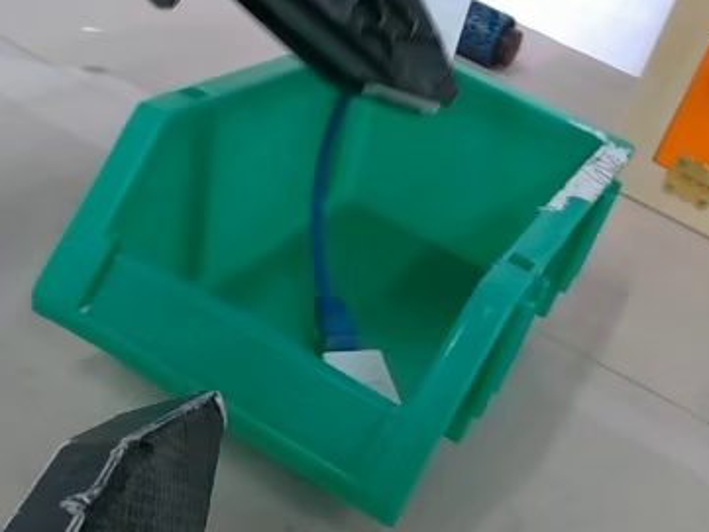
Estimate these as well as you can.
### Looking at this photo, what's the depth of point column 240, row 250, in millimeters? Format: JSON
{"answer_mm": 264}

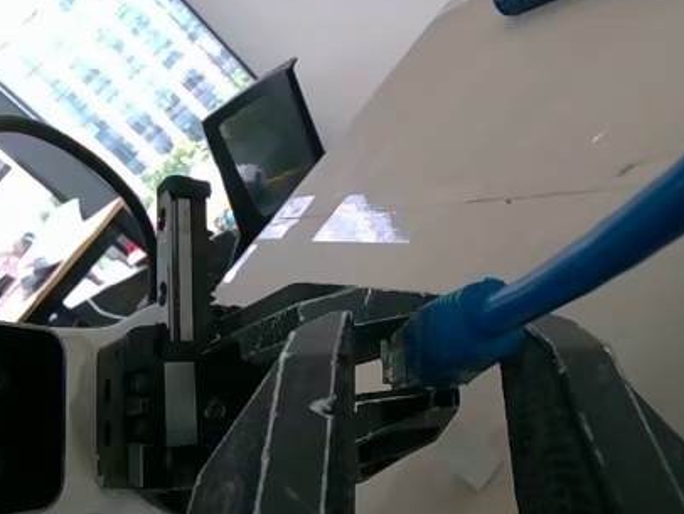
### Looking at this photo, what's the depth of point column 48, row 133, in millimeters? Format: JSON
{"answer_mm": 215}

